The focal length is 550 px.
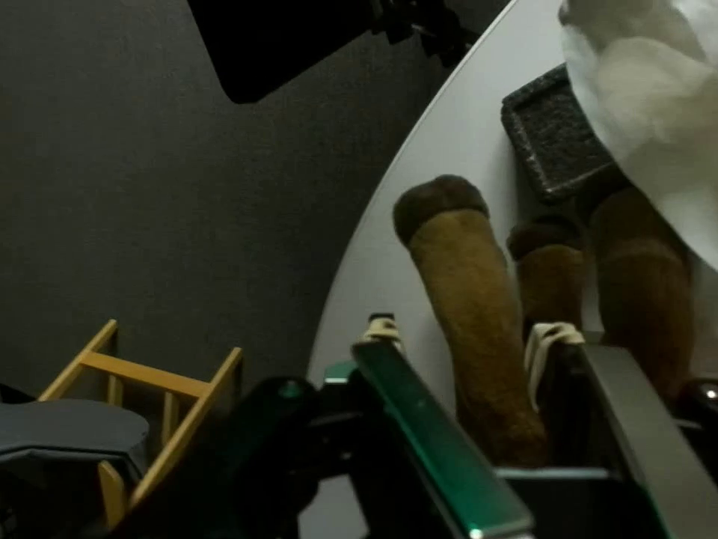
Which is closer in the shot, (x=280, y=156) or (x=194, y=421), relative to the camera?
(x=194, y=421)

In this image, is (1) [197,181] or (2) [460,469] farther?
(1) [197,181]

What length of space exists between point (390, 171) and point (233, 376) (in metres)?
1.574

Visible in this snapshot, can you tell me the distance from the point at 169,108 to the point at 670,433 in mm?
1880

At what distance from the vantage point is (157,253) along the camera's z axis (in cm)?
197.7

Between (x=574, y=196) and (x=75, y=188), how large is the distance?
2219 millimetres

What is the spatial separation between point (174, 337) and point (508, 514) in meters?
2.112

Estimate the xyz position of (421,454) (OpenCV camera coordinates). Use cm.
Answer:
(1.0, 3.0, 8.9)

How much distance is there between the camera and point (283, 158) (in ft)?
5.399

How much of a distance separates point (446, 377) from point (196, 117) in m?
1.612

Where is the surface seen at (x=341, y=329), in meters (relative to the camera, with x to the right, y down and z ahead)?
(-0.011, 0.039, 0.356)

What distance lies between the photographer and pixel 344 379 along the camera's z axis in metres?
0.124

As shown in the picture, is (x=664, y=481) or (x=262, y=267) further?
(x=262, y=267)

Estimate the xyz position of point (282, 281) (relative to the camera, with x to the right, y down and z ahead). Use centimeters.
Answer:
(-24.4, 3.7, 174.7)

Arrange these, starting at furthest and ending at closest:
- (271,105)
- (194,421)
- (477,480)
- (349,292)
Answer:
(271,105) → (349,292) → (194,421) → (477,480)

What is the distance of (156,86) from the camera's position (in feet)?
5.810

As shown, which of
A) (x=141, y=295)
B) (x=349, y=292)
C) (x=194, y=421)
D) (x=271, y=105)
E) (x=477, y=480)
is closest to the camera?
(x=477, y=480)

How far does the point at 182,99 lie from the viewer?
173.9 centimetres

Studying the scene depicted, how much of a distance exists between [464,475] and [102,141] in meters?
2.151

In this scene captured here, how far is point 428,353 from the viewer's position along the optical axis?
0.326 metres

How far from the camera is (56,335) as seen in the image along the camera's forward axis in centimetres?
243.9

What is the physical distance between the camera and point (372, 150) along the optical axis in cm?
150.2

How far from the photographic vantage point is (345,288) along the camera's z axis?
1.134ft
